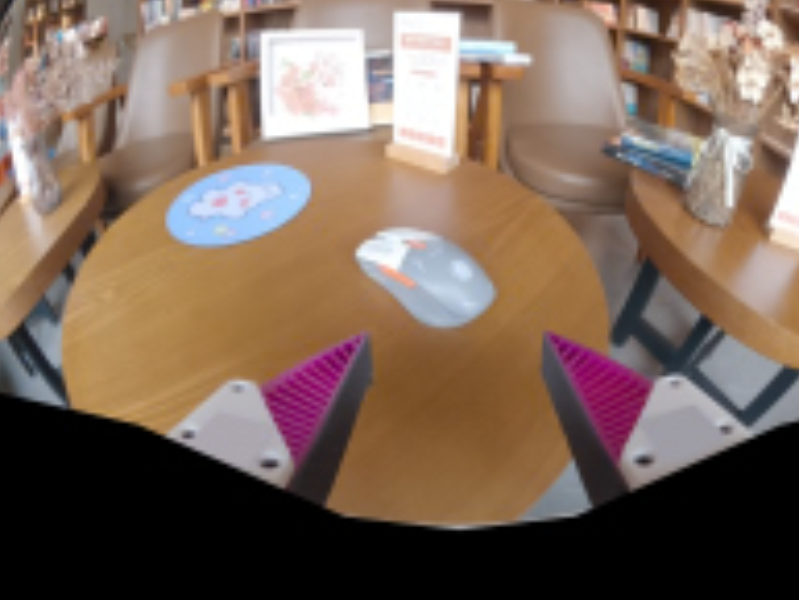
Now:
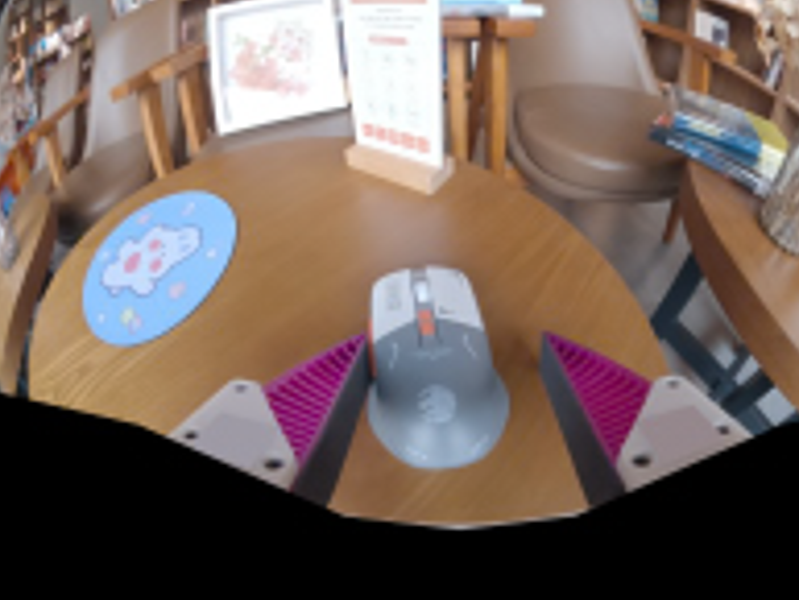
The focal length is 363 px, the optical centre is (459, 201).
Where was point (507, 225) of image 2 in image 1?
[493, 191]
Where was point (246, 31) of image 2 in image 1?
[291, 56]
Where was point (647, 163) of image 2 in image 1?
[609, 180]
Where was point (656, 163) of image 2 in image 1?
[615, 180]
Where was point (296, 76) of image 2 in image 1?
[329, 99]
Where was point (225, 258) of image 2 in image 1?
[305, 199]
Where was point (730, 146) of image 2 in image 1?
[666, 157]
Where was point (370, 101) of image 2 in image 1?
[407, 112]
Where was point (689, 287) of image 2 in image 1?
[649, 284]
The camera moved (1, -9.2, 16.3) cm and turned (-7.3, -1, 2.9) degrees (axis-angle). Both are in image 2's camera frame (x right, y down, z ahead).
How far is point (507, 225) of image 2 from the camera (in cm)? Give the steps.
Same point in image 1: (493, 191)
Lens distortion: small
Corrected for the turn = (493, 191) rotated by (7.3, 1, -2.9) degrees = (498, 142)
Shift in y = 142 − 225 = -83 px
Pixels from centre = 142 − 201 = -59 px
Depth = (focal length × move down − pixels from centre × move ahead) / shift = (363 × (-9.2) − (-59) × 16.3) / (-83) = (-3339.6 − (-961.7)) / (-83) = -2377.9 / (-83) = 28.6 cm
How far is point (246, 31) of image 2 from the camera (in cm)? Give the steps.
Same point in image 1: (291, 56)
Lens distortion: too large to triangulate
Depth by eye ≈ 61.5 cm
